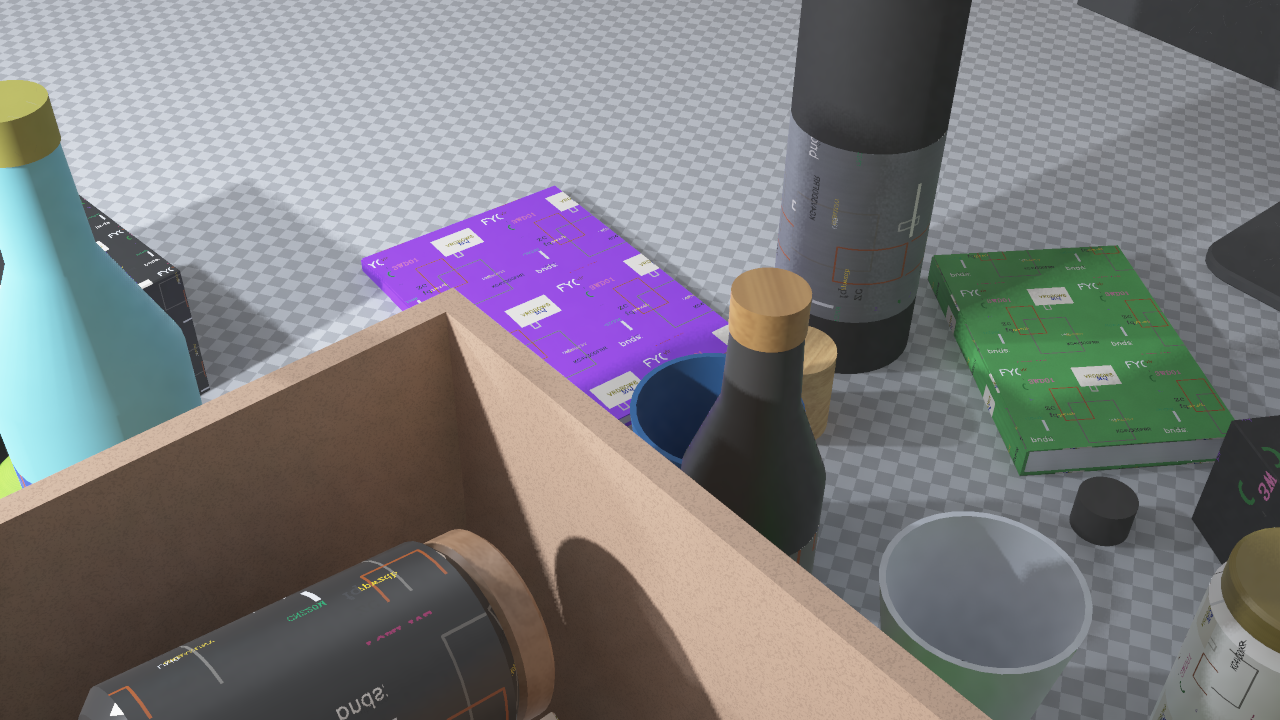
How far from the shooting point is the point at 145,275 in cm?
72.9

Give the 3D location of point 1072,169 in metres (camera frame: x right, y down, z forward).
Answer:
(0.324, -0.143, 0.998)

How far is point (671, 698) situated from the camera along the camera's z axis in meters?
0.488

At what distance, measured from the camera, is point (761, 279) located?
0.498 m

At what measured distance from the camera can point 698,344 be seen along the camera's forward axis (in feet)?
2.682

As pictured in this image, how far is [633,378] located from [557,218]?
0.176 m

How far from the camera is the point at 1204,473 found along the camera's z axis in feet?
2.467

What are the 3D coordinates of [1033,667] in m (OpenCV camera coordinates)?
(0.159, 0.124, 0.538)

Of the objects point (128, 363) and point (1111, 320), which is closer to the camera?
point (128, 363)

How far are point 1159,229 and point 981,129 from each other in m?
0.168

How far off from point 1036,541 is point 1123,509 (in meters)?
0.131

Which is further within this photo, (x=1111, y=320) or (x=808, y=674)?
(x=1111, y=320)

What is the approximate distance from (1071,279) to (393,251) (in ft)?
1.456

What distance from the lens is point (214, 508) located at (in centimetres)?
46.9

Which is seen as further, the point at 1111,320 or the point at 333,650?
the point at 1111,320

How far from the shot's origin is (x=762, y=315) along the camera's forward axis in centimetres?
48.1

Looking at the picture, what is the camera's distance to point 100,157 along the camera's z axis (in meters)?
0.988

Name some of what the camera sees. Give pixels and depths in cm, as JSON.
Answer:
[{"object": "cylinder", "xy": [1103, 511], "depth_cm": 69.9}, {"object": "jar", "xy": [362, 649], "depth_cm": 40.9}]
